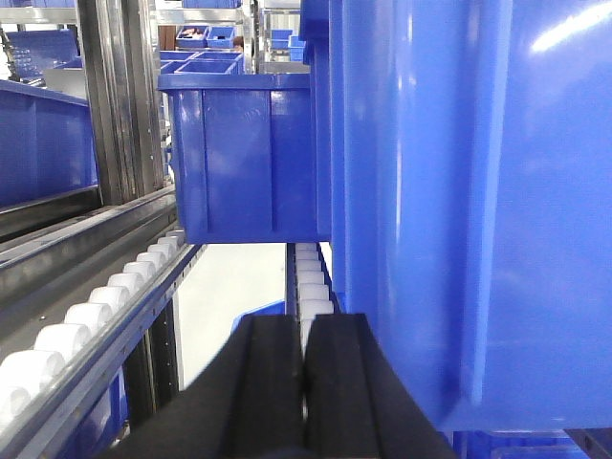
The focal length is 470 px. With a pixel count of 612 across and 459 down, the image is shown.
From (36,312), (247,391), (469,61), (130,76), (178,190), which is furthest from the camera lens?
(130,76)

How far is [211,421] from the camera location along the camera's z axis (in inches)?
2.92

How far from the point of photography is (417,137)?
0.456 feet

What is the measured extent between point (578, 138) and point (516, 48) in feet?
0.11

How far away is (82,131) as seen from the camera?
2.969 feet

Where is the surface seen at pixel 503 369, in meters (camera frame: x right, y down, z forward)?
(0.074, 0.057, 0.168)

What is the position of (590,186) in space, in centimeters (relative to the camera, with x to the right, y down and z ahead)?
(9.3, -0.7, 15.0)

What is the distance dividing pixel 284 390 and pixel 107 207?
0.77m

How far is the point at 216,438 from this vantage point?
70mm

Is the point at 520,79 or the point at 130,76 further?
the point at 130,76

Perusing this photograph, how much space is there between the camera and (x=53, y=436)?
267 millimetres

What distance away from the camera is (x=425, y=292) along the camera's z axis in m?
0.15

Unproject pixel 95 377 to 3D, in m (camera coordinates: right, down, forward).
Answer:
(-0.134, 0.113, 0.322)

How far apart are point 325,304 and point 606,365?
0.30 metres

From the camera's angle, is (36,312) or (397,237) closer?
(397,237)

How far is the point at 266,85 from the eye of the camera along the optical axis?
49.3 centimetres

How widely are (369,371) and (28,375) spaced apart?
0.915 feet

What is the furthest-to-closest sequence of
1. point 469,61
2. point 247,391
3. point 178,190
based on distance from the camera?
point 178,190
point 469,61
point 247,391

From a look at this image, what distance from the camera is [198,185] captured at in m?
0.53

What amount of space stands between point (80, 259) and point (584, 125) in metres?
0.51

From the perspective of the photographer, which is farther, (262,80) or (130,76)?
(130,76)

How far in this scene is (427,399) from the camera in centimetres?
16.0

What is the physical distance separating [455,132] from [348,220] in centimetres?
5.2
